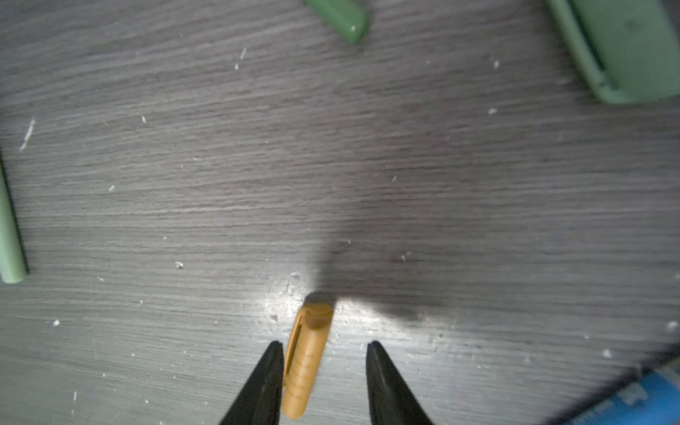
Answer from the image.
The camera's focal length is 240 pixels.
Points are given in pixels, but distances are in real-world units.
Q: Judging from the image, how far is pixel (71, 137) from pixel (440, 213)?
A: 19.1 cm
Q: So how far is pixel (369, 183) from pixel (551, 17)?
A: 7.6 cm
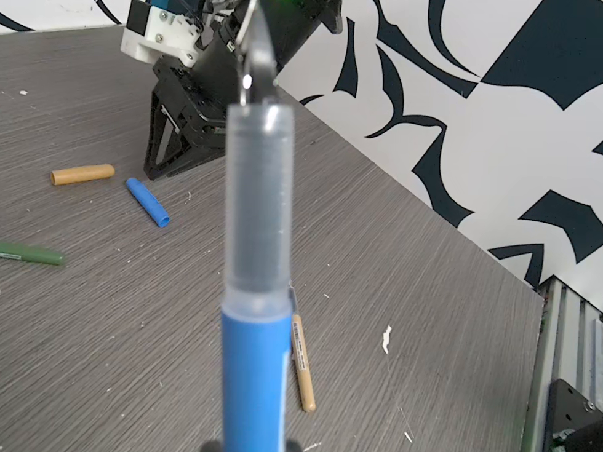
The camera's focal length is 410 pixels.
Q: Judging from the image, how far is pixel (202, 66) from pixel (95, 266)?
A: 17.8 cm
Q: So how far is pixel (406, 218) from pixel (409, 272)?
A: 10.4 cm
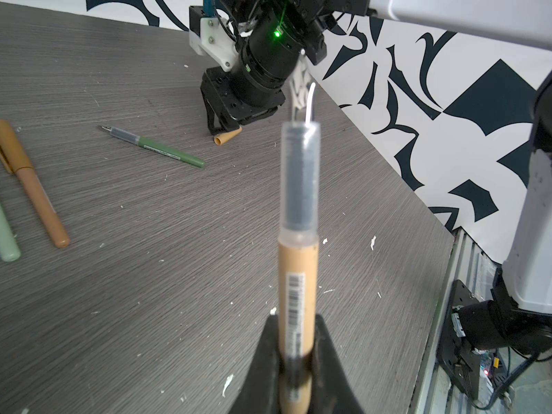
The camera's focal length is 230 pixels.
Q: Judging from the image, how far is pixel (125, 294) from pixel (91, 246)?
A: 5.4 cm
Q: So how far is pixel (170, 96) from pixel (50, 172)?
A: 19.4 cm
